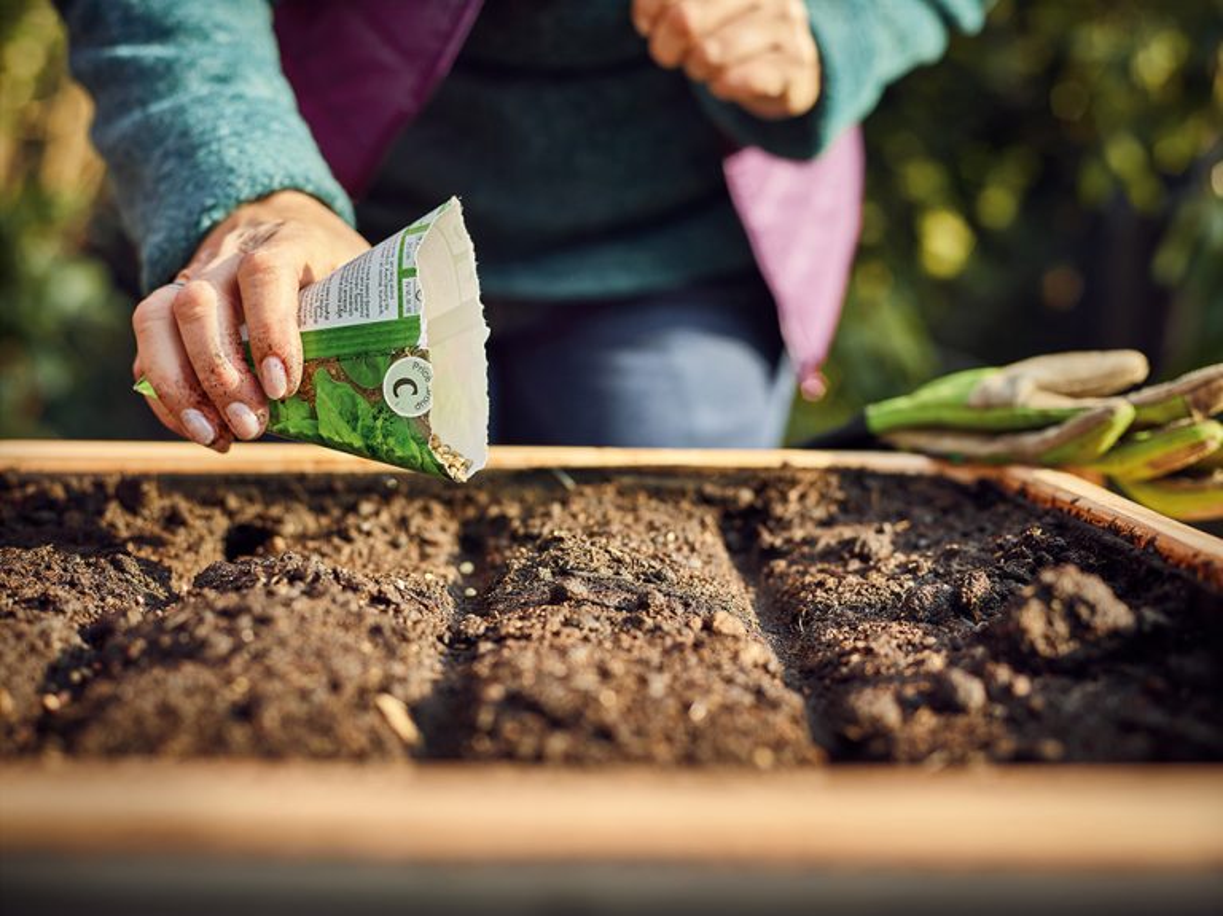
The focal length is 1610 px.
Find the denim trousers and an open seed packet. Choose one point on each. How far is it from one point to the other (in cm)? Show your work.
Denim trousers: at (642, 368), depth: about 85.4 cm
Open seed packet: at (395, 354), depth: about 54.7 cm
Difference across the image: about 9.1 cm
Depth difference = 85.4 - 54.7 = 30.7 cm
Total distance = sqrt(difference across the image^2 + depth difference^2) = sqrt(9.1^2 + 30.7^2) = 32.0 cm
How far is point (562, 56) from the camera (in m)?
0.779
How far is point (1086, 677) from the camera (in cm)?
50.0
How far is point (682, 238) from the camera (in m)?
0.851
